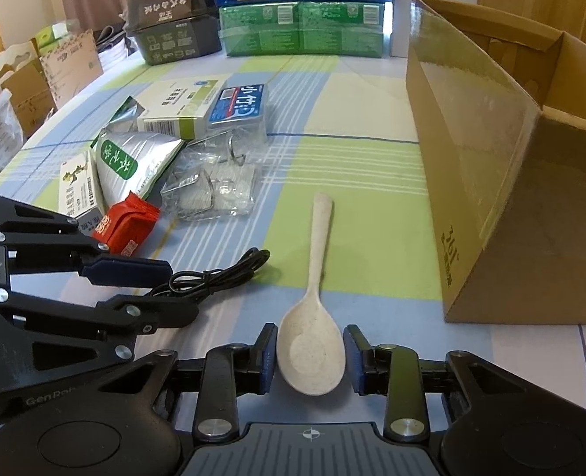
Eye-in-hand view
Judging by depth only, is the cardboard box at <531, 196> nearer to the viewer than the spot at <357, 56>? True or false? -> true
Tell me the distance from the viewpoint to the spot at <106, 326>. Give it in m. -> around 0.112 metres
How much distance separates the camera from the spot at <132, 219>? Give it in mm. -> around 205 millimetres
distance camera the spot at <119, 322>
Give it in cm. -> around 11.9 centimetres
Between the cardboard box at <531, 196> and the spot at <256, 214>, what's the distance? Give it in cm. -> around 18.4 centimetres
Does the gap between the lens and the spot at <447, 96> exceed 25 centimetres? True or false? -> false
